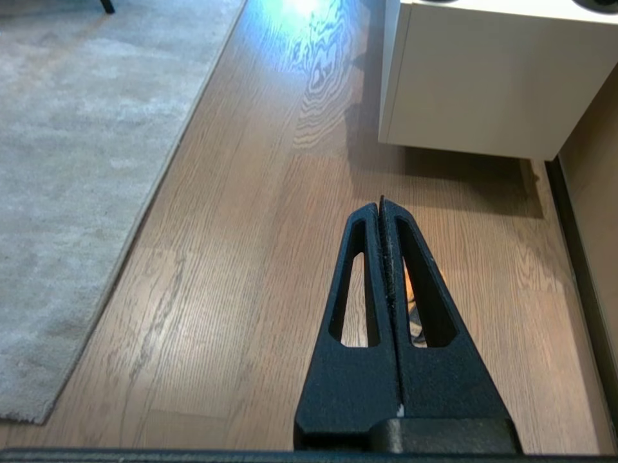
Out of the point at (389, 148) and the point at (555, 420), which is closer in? point at (555, 420)
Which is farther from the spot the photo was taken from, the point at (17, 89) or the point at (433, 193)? point at (17, 89)
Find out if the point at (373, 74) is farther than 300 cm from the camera No.
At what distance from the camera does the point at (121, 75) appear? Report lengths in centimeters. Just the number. 118.1
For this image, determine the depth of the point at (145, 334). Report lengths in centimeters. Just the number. 76.0
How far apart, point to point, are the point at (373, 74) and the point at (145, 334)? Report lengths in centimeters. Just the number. 92.3
